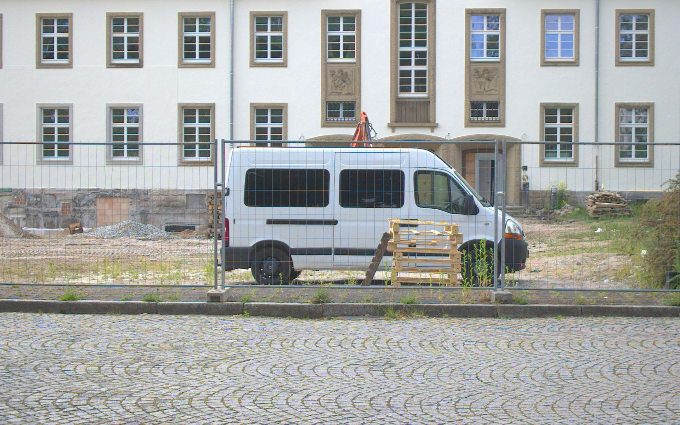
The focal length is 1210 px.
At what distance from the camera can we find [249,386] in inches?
346

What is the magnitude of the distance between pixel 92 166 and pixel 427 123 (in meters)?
13.9

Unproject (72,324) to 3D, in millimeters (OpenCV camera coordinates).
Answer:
(-2906, 1263, 13274)

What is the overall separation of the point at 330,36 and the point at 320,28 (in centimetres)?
54

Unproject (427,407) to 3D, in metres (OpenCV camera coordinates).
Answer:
(0.61, 1.34, 8.23)

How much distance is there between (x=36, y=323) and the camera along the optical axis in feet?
43.5

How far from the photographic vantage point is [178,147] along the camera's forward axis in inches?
1961

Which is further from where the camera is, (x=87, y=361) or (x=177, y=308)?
(x=177, y=308)

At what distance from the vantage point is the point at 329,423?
7639mm

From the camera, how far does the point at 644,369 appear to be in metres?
9.93

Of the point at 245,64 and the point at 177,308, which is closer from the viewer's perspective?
the point at 177,308

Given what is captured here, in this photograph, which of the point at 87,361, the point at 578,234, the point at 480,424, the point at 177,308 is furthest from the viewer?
the point at 578,234

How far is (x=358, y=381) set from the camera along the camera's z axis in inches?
363

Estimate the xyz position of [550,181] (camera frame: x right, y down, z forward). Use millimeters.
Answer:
(8523, -1054, 48625)

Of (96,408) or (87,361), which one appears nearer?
(96,408)

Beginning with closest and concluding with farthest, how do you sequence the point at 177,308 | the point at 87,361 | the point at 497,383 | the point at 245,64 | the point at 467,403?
1. the point at 467,403
2. the point at 497,383
3. the point at 87,361
4. the point at 177,308
5. the point at 245,64

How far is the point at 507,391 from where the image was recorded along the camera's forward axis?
29.6ft

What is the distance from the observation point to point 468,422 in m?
7.84

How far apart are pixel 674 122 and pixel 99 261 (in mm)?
27645

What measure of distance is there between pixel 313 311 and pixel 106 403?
6.71 meters

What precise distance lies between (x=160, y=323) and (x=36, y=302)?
2481mm

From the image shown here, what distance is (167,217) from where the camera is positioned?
49.9 meters

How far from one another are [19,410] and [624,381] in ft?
14.7
